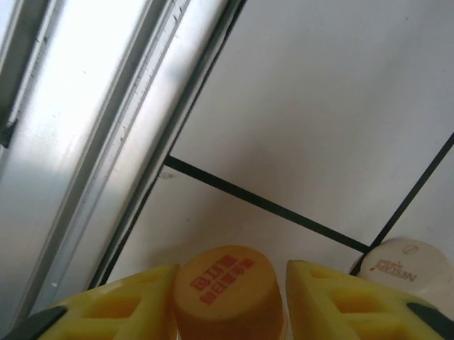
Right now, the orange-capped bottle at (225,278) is 0.02 m from the gripper tips.
